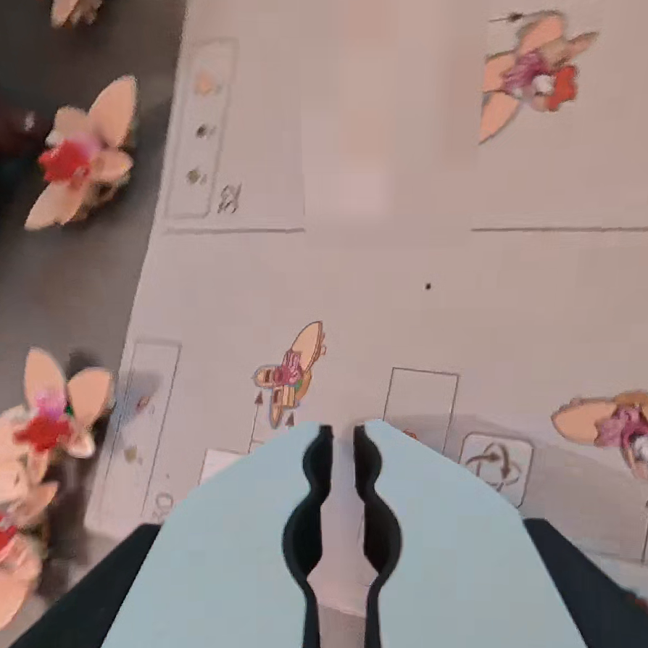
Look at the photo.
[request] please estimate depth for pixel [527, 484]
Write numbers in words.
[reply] Twelve centimetres.
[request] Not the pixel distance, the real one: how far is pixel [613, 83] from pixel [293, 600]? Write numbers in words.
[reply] Fourteen centimetres.
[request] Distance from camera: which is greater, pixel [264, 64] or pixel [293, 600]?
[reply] Pixel [264, 64].
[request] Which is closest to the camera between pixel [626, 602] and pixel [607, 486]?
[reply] Pixel [626, 602].
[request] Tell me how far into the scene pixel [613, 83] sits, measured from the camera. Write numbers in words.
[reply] Fifteen centimetres.
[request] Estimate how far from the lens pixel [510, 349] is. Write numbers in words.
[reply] Fourteen centimetres.
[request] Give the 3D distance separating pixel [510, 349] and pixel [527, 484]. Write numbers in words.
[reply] Three centimetres.
